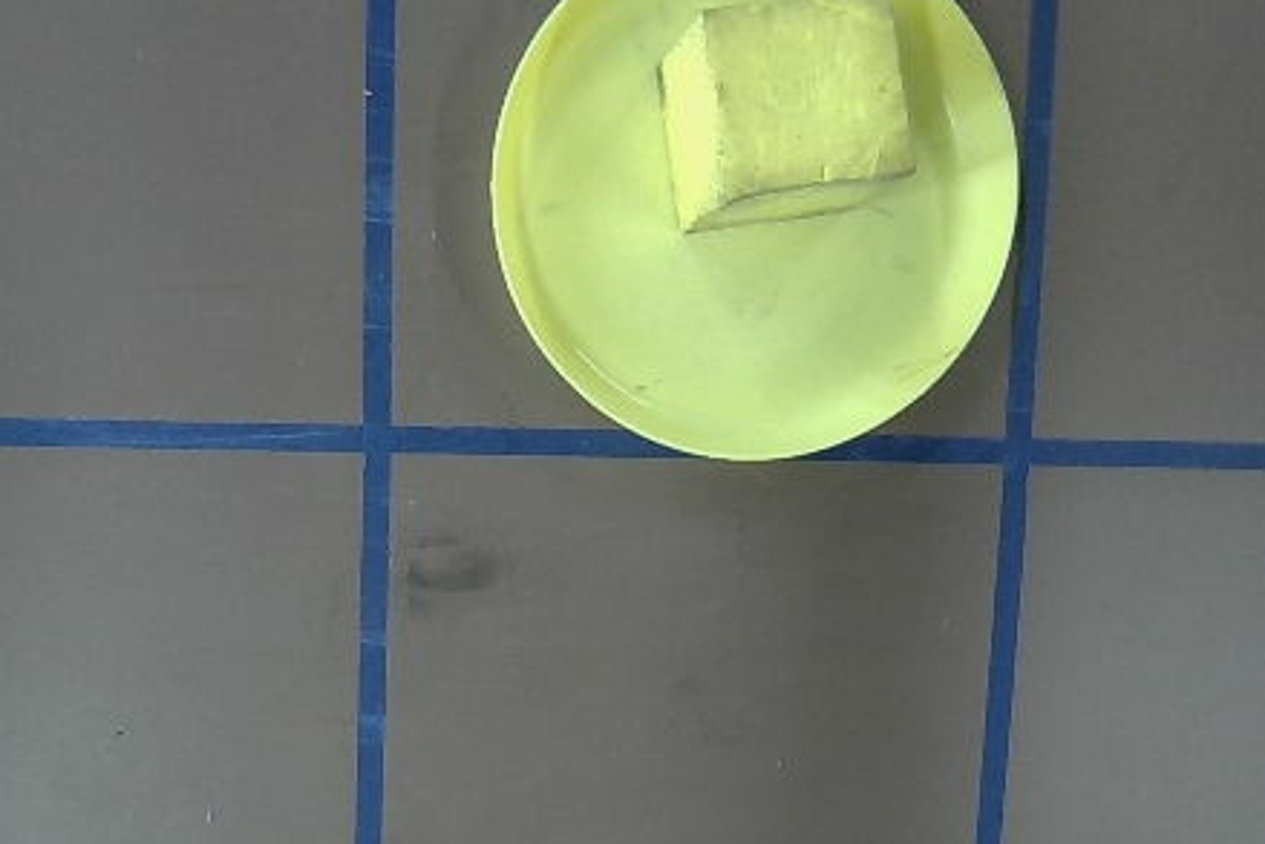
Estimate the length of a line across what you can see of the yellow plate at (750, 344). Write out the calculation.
True size ≈ 18.4 cm
Edge pixels: (494, 194), (1015, 194)
Size in pixels = 1015 - 494 = 521 px
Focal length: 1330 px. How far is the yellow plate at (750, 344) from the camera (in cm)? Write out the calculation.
Depth = focal length · true size / size in pixels = 1330 · 18.4 / 521 = 47.0 cm
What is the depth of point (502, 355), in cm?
48.4
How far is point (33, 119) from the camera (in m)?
0.465
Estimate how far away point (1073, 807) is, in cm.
51.9
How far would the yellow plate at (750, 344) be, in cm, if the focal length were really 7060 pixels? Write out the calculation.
Depth = focal length · true size / size in pixels = 7060 · 18.4 / 521 = 249.3 cm
